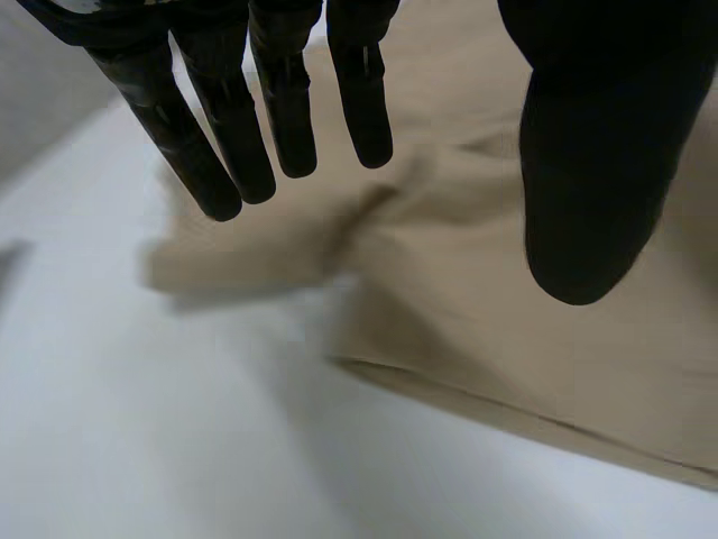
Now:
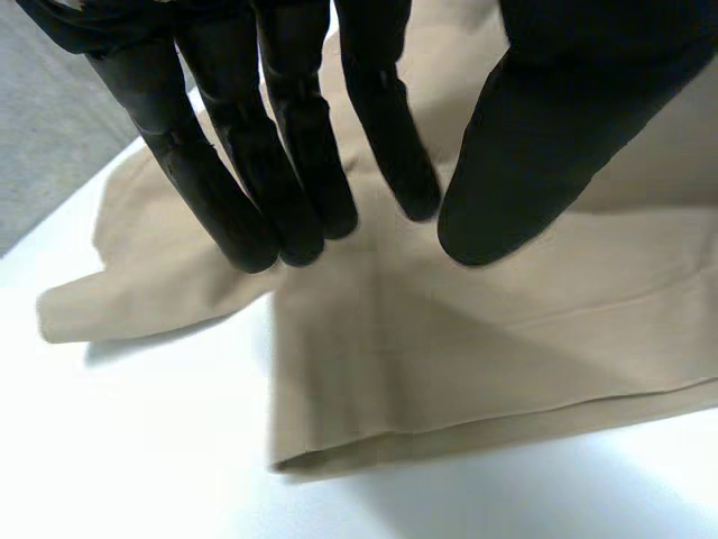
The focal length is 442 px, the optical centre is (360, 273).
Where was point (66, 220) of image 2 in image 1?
[97, 145]
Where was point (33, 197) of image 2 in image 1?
[58, 114]
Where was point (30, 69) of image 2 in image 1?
out of view
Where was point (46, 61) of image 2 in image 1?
out of view
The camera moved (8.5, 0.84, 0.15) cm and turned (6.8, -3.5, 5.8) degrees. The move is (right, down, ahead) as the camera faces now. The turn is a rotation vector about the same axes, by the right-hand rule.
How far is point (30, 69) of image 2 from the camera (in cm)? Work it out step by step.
Match in image 1: out of view, so can't triangulate
Depth ~ 57.6 cm
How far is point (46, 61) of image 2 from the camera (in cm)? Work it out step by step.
Match in image 1: out of view, so can't triangulate
Depth ~ 58.4 cm
